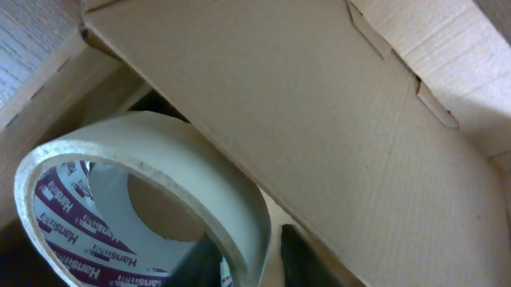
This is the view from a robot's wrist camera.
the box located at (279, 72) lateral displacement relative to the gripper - Right by 10 millimeters.
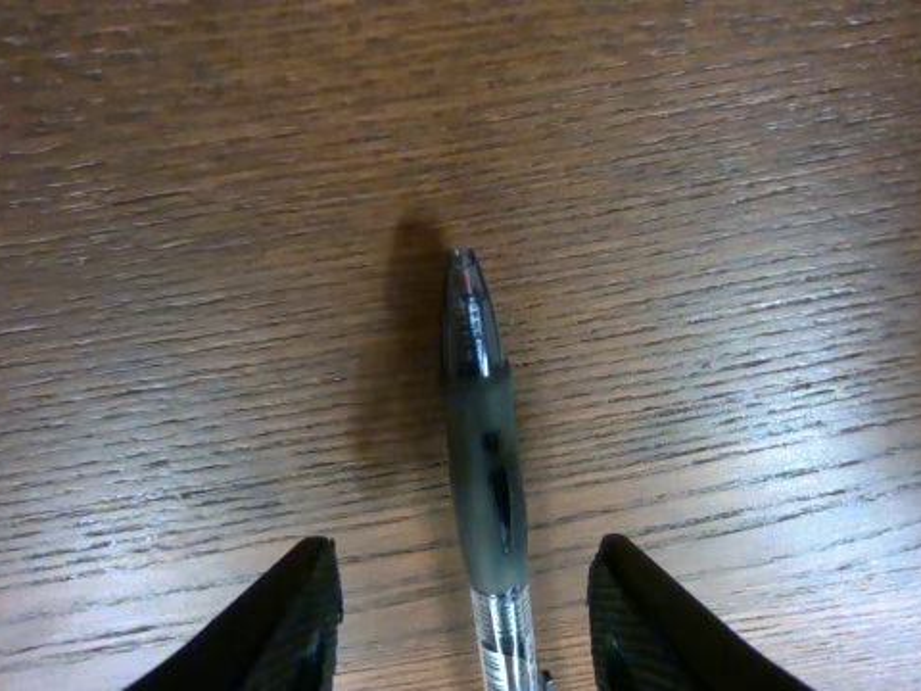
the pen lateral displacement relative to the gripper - Right by 2 millimeters.
